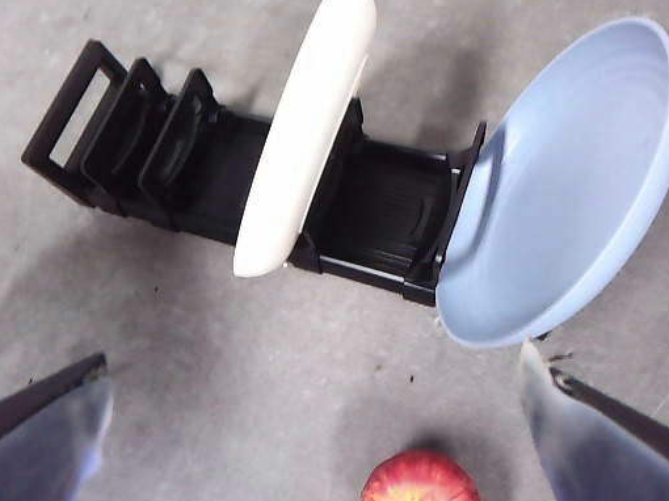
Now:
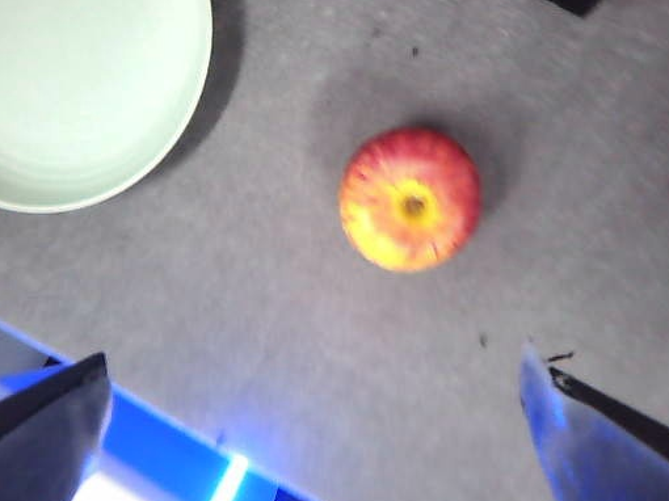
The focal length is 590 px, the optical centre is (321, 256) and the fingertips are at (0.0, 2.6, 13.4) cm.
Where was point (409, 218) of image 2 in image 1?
out of view
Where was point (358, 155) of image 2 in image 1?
[370, 481]
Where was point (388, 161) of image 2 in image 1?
[394, 487]
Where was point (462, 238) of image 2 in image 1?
out of view
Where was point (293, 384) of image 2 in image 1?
out of view
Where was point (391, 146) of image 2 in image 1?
[394, 472]
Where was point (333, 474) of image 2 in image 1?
out of view
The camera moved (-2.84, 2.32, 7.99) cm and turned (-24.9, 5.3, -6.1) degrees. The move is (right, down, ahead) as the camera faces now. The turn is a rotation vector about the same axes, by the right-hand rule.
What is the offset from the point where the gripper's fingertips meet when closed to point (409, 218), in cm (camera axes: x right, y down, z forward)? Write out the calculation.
In image 1: out of view, so can't triangulate
Depth by eye ≈ 27.9 cm
Right of the camera = (x - centre x) * depth / focal length = (409 - 321) * 27.9 / 590 = 4.2 cm
Down from the camera = (y - centre y) * depth / focal length = (218 - 256) * 27.9 / 590 = -1.8 cm
From the fingertips = (right, down, depth) - fingertips = (4.2, -1.8, 27.9) - (0.0, 2.6, 13.4) = (4.2, -4.4, 14.5) cm
Would the fingertips close on that exact spot? no
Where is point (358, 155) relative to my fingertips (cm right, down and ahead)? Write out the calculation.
In image 1: (370, 481)
Lens distortion: small
Without the rotation = (370, 481) rotated by (24.9, -5.3, 6.1) degrees = (304, 215)
Parallax in y = 215 - 155 = 60 px
Pixels from centre = 215 - 256 = -41 px
Depth = (focal length * move down - pixels from centre * move ahead) / parallax = (590 * 2.32 - (-41) * 7.99) / 60 = (1368.8 - (-327.59)) / 60 = 1696.39 / 60 = 28.3 cm
Right of the camera = (x - centre x) * depth / focal length = (358 - 321) * 28.3 / 590 = 1.8 cm
Down from the camera = (y - centre y) * depth / focal length = (155 - 256) * 28.3 / 590 = -4.8 cm
From the fingertips = (right, down, depth) - fingertips = (1.8, -4.8, 28.3) - (0.0, 2.6, 13.4) = (1.8, -7.4, 14.9) cm
Would the fingertips close on that exact spot? no
